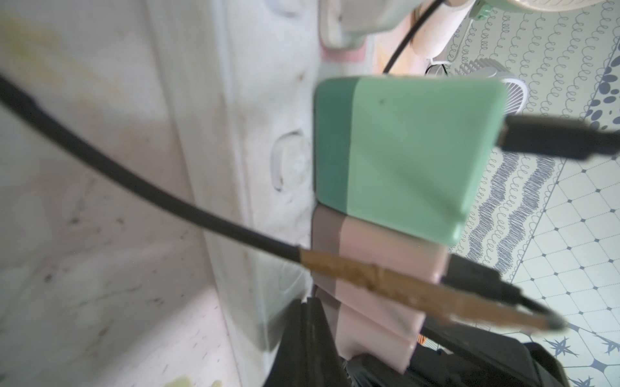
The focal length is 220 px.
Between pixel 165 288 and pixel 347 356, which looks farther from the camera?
pixel 347 356

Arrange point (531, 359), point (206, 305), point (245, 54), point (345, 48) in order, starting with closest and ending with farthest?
point (245, 54) < point (345, 48) < point (206, 305) < point (531, 359)

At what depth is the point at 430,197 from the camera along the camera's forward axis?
2.40 inches

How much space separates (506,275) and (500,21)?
0.53 metres

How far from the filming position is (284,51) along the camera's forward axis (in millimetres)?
53

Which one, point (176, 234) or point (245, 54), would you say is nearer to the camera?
point (245, 54)

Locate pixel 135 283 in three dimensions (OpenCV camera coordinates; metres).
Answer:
(-0.051, 0.027, 0.065)

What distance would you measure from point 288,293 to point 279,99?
2.63 inches

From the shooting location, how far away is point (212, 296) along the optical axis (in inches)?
3.62

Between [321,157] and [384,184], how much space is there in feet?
0.07

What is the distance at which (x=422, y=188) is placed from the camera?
61 mm

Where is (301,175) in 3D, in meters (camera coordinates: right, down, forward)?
(-0.002, -0.004, 0.070)

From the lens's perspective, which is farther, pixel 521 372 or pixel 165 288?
pixel 521 372

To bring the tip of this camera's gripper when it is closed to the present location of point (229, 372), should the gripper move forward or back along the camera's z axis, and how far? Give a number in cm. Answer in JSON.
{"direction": "forward", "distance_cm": 2.2}

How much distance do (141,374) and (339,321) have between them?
7.8 centimetres

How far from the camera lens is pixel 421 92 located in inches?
2.14

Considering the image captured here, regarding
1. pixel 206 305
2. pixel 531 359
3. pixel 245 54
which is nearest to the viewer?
pixel 245 54

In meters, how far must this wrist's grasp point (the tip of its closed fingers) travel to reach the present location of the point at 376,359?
0.04

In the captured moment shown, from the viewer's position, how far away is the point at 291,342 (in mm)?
70

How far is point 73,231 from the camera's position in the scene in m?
0.05

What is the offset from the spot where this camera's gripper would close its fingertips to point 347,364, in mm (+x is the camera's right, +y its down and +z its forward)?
(20, 31, 13)

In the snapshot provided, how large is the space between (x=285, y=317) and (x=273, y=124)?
0.07 m

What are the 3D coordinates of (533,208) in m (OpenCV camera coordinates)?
(0.488, 0.039, 0.466)

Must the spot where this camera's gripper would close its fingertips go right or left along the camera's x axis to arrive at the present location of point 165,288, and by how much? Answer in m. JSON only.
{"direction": "left", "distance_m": 0.048}

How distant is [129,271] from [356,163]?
0.07 metres

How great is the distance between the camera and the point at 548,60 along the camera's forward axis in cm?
43.2

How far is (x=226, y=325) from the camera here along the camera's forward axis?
103 mm
